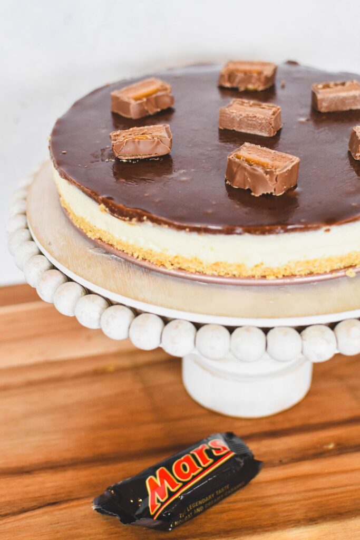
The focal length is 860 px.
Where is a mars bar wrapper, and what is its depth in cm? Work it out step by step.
Pixel: (182, 484)
Endpoints: (99, 512), (251, 453)
Size in the image = √((251 - 99)² + (512 - 453)²) = 163 px
Physical size ≈ 9.5 cm
Depth = focal length · physical size / size in the image = 860 · 9.5 / 163 = 50.1 cm
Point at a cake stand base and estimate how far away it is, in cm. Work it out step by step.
Pixel: (246, 384)
Endpoints: (183, 383), (310, 386)
Size in the image = √((310 - 183)² + (386 - 383)²) = 127 px
Physical size ≈ 8.4 cm
Depth = focal length · physical size / size in the image = 860 · 8.4 / 127 = 56.9 cm
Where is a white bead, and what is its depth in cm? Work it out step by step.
Pixel: (247, 343)
Endpoints: (230, 346), (265, 340)
Size in the image = √((265 - 230)² + (346 - 340)²) = 36 px
Physical size ≈ 1.9 cm
Depth = focal length · physical size / size in the image = 860 · 1.9 / 36 = 45.4 cm
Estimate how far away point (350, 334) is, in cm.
44.8
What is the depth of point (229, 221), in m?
0.454
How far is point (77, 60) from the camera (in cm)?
66.0
